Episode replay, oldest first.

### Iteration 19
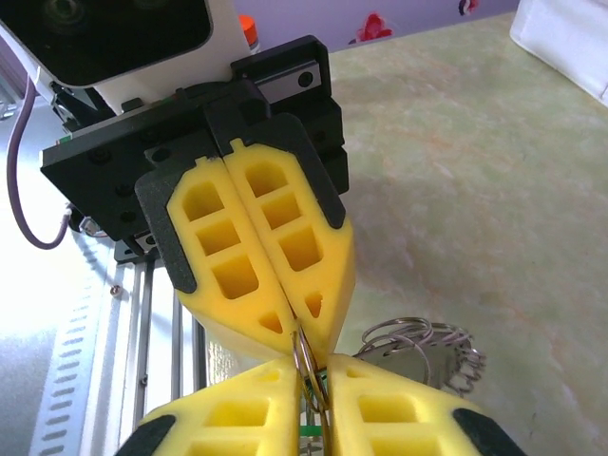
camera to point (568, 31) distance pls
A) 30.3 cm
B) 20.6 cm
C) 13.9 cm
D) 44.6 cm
D) 44.6 cm

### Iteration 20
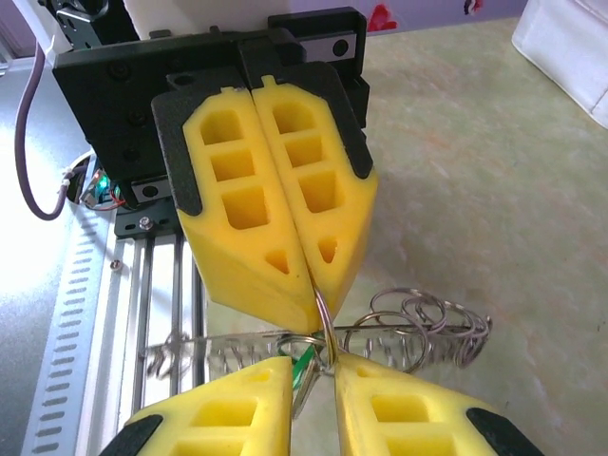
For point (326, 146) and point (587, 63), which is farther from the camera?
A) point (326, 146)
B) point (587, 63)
B) point (587, 63)

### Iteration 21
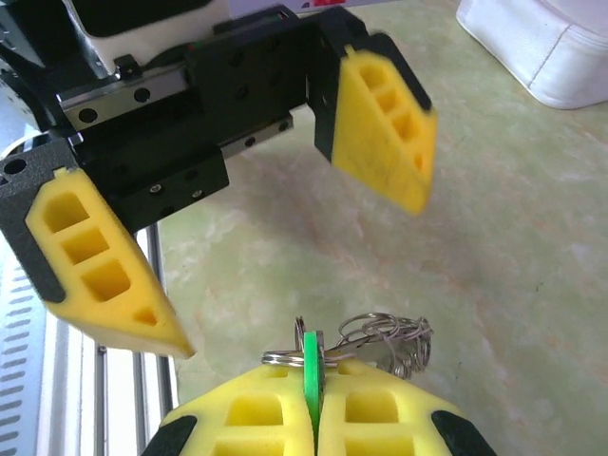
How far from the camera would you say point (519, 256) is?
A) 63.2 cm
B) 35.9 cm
B) 35.9 cm
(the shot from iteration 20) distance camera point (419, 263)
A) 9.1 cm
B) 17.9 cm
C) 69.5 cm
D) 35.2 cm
D) 35.2 cm
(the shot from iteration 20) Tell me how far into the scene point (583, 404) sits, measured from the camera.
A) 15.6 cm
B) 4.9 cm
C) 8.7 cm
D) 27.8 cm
D) 27.8 cm
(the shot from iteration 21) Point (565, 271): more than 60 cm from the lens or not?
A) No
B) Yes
A) No
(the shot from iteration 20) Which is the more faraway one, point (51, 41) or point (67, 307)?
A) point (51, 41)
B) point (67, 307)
B) point (67, 307)
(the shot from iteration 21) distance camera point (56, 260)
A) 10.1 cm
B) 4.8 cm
A) 10.1 cm
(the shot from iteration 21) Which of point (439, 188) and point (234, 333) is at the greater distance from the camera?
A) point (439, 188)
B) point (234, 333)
A) point (439, 188)
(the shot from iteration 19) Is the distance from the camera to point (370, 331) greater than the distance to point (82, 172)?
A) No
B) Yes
B) Yes
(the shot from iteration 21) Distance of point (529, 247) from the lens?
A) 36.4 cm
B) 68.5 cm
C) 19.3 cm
A) 36.4 cm
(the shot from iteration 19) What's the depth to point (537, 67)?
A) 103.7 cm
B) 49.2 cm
B) 49.2 cm
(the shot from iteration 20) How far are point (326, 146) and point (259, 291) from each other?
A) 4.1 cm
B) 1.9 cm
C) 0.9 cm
A) 4.1 cm
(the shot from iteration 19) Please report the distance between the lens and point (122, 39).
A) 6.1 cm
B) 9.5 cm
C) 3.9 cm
B) 9.5 cm
